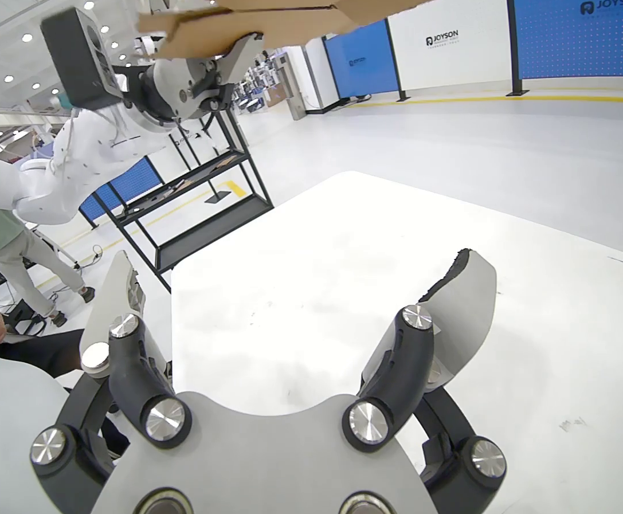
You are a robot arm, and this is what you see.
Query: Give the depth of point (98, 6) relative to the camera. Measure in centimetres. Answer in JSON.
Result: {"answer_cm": 357.3}
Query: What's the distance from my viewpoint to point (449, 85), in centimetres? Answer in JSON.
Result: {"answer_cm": 299.4}
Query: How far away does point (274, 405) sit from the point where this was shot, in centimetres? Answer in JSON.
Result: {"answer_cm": 35.0}
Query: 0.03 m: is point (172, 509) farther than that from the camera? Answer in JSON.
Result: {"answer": true}
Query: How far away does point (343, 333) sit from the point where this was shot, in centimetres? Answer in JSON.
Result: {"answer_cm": 39.9}
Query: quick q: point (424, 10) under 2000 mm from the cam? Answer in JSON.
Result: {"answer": false}
